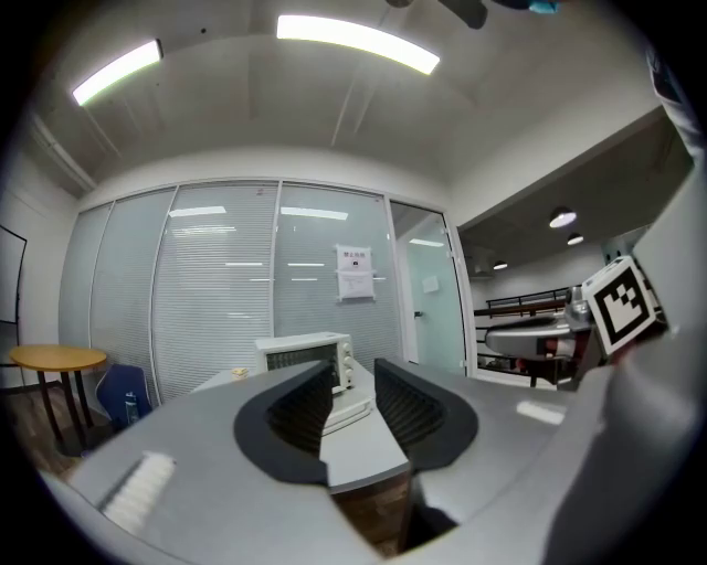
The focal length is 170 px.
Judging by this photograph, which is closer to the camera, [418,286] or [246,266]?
[246,266]

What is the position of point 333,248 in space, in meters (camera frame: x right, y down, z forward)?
(-0.190, -0.266, 1.381)

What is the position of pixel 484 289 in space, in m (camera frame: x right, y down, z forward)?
(4.379, 0.326, 4.808)

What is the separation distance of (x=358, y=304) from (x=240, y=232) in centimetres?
113.7

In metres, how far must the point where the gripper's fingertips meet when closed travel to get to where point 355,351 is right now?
1.27

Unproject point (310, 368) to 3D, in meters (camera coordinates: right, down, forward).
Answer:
(-0.028, 0.055, 0.095)

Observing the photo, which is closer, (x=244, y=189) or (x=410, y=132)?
(x=244, y=189)

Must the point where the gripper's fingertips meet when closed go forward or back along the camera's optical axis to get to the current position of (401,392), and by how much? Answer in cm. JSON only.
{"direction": "back", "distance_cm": 2.7}

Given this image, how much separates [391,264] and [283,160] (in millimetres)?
1532

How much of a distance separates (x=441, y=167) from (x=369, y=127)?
127.9 centimetres

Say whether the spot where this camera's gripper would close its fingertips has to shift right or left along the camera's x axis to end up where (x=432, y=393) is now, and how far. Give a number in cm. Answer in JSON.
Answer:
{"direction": "right", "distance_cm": 2.8}

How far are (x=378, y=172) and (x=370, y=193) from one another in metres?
0.39

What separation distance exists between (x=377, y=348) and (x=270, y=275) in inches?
40.92

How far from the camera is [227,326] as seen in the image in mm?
994

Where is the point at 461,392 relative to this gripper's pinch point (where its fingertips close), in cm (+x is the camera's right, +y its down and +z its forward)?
(4.0, -0.2, -5.0)

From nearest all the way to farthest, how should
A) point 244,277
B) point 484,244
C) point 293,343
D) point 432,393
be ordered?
point 432,393
point 293,343
point 244,277
point 484,244

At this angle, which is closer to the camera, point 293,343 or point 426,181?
point 293,343

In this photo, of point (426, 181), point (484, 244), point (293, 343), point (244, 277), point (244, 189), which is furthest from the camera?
point (484, 244)

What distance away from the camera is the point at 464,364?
5.363ft

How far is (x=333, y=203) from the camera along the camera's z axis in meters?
1.48

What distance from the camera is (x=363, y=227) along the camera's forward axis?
1.53 metres

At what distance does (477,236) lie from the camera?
372.8cm

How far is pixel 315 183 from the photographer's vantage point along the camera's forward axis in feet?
4.72

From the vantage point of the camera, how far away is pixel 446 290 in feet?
6.44

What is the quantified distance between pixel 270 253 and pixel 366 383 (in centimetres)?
112.2

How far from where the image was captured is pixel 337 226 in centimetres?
143.8

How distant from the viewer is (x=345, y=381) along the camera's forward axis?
0.69 metres
